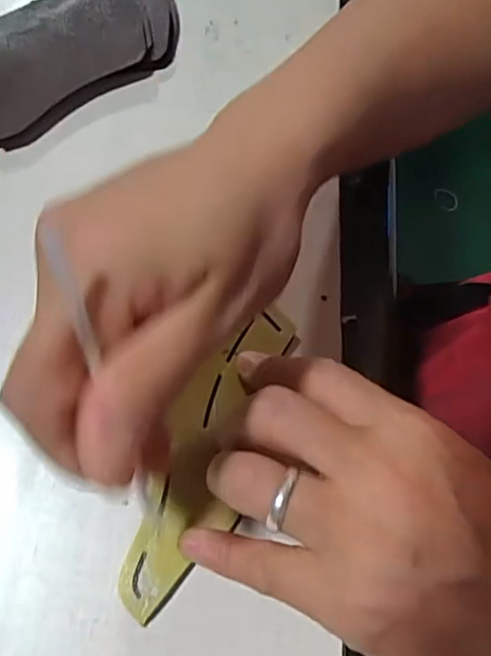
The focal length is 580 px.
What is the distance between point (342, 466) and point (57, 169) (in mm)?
208

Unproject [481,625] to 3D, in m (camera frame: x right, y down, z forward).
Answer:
(0.067, 0.085, 0.170)

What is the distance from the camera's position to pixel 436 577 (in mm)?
173

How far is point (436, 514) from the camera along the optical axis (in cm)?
18.1

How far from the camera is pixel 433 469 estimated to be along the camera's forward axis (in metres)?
0.188

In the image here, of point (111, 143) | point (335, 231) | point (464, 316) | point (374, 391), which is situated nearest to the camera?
point (374, 391)

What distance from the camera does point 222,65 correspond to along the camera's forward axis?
0.330 m

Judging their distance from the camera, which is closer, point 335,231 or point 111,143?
point 335,231

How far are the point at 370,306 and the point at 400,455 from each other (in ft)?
0.790

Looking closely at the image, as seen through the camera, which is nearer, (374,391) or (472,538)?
(472,538)

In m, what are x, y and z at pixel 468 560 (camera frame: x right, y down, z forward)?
(0.066, 0.069, 0.176)

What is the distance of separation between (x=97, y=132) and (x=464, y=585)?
0.267m

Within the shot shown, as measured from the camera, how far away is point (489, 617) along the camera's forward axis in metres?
0.171

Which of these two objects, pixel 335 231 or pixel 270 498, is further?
pixel 335 231

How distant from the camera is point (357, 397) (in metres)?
0.209

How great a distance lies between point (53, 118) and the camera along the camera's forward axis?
297 millimetres

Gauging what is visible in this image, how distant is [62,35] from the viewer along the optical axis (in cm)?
31.2

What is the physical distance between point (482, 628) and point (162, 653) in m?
0.111

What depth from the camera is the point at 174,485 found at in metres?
0.234

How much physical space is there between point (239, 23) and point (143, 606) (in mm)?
315

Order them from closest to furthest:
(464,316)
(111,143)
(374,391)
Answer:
(374,391) → (111,143) → (464,316)

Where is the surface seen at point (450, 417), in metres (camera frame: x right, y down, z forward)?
(0.117, 0.051, 0.336)
